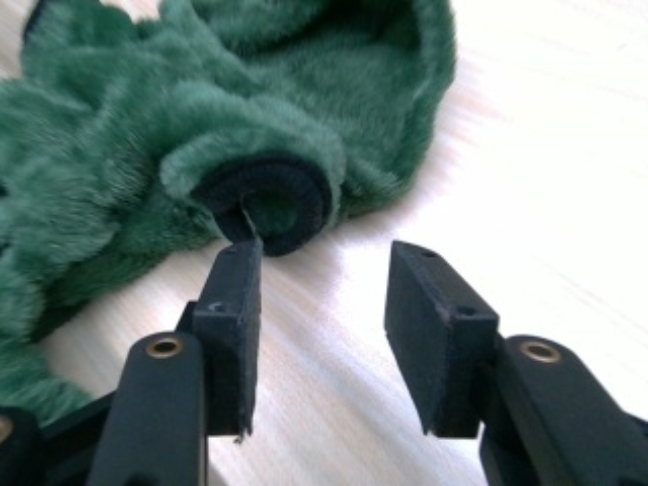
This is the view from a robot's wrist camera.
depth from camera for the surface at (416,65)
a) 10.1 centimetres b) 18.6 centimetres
b
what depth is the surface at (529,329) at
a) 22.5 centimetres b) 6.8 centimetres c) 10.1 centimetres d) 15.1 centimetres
d
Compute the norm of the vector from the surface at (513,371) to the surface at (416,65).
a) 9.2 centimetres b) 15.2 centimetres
b
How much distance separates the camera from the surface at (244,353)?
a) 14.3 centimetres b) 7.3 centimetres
b
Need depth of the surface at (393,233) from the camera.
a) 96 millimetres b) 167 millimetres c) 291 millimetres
b
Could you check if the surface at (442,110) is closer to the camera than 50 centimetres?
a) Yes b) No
a
